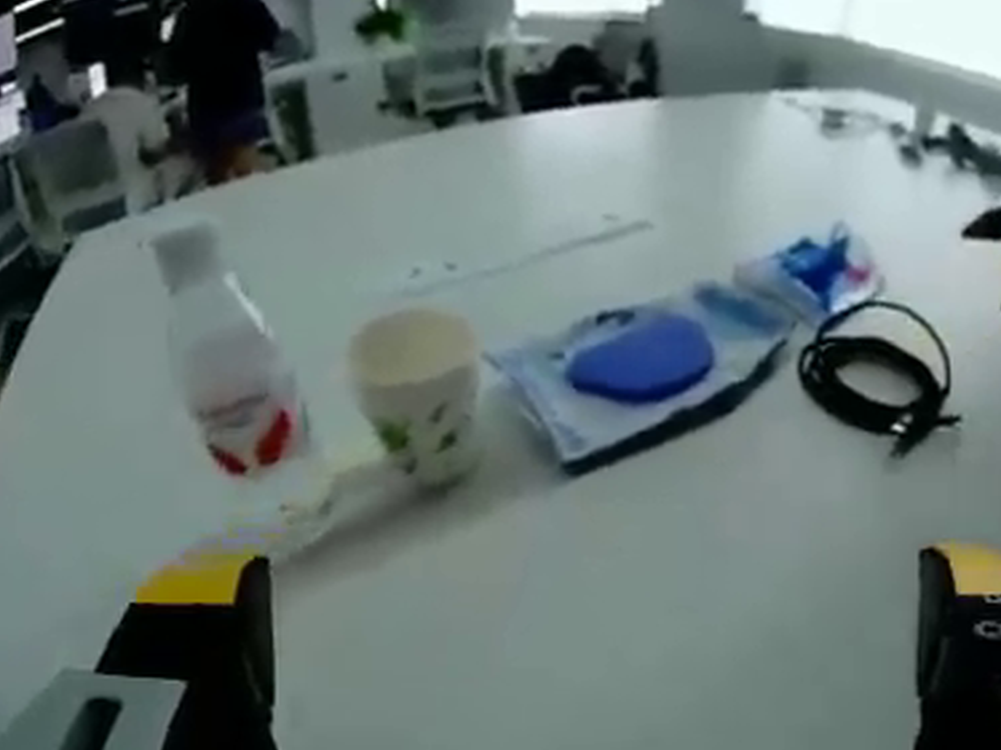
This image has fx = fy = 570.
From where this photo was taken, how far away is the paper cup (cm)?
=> Approx. 30.4 cm.
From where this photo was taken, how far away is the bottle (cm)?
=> Approx. 20.4 cm.
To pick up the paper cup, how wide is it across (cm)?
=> Approx. 5.9 cm.
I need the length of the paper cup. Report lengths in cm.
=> Approx. 9.3 cm.
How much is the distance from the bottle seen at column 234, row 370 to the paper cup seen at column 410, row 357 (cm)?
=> Approx. 11.2 cm.
